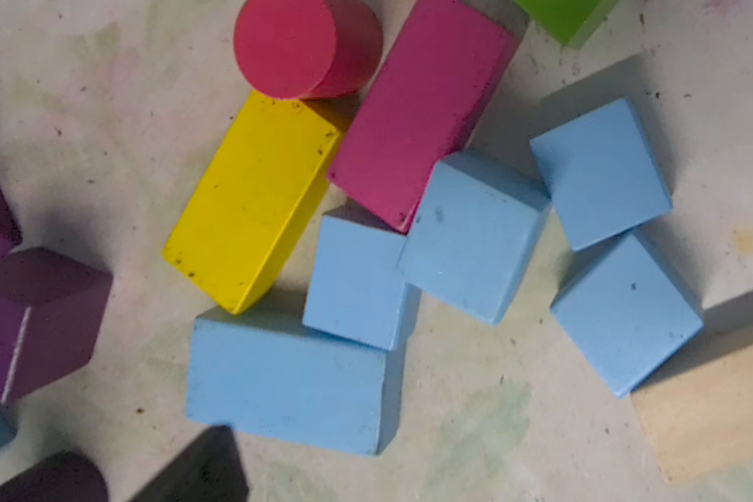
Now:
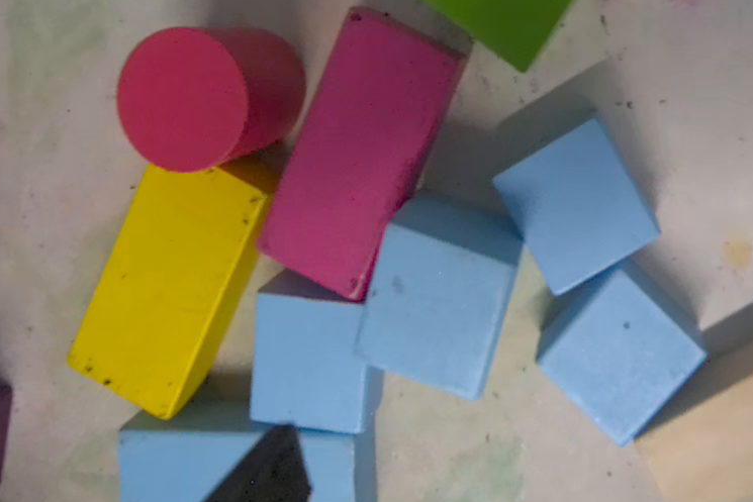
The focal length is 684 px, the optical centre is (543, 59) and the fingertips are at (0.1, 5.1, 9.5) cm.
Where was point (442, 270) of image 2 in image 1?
[477, 209]
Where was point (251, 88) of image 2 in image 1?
[339, 37]
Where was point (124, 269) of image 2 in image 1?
[217, 181]
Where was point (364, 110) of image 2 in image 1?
[428, 69]
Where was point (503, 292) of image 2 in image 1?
[528, 238]
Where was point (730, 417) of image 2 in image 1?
[720, 386]
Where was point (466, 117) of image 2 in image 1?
[515, 90]
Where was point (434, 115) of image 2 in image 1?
[486, 81]
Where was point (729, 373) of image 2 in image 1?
[723, 345]
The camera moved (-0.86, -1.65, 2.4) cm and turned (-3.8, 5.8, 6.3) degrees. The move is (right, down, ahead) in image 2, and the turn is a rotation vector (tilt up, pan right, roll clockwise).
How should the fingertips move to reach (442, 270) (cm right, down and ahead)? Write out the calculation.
In image 1: (477, 209)
Lens distortion: small
With the camera's turn undone = (477, 209) rotated by (3.8, -5.8, -6.3) degrees = (422, 174)
Shift in y = 174 - 270 = -96 px
Pixels from centre = 174 - 59 = 115 px
Depth = (focal length * move down - pixels from centre * move ahead) / shift = (684 * (-1.65) - 115 * 2.4) / (-96) = (-1128.6 - 276) / (-96) = -1404.6 / (-96) = 14.6 cm
Right of the camera ~ -2.2 cm
Down from the camera ~ 4.3 cm
Offset = (right, down, depth) - fingertips = (-2.2, 4.3, 14.6) - (0.1, 5.1, 9.5) = (-2.3, -0.8, 5.1) cm
Between the fingers? no
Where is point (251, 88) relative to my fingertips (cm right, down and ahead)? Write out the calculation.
In image 1: (339, 37)
Lens distortion: small
With the camera's turn undone = (339, 37) rotated by (3.8, -5.8, -6.3) degrees = (256, 17)
Shift in y = 17 - 88 = -71 px
Pixels from centre = 17 - 59 = -42 px
Depth = (focal length * move down - pixels from centre * move ahead) / shift = (684 * (-1.65) - (-42) * 2.4) / (-71) = (-1128.6 - (-100.8)) / (-71) = -1027.8 / (-71) = 14.5 cm
Right of the camera = (x - centre x) * depth / focal length = (251 - 543) * 14.5 / 684 = -6.2 cm
Down from the camera = (y - centre y) * depth / focal length = (88 - 59) * 14.5 / 684 = 0.6 cm
Offset = (right, down, depth) - fingertips = (-6.2, 0.6, 14.5) - (0.1, 5.1, 9.5) = (-6.3, -4.5, 5.0) cm
Between the fingers? no
